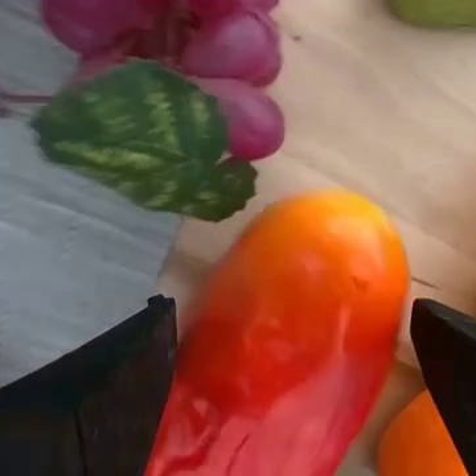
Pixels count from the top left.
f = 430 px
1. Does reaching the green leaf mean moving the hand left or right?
left
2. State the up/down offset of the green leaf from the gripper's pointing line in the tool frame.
up 4.5 cm
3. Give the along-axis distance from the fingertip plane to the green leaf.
0.5 cm
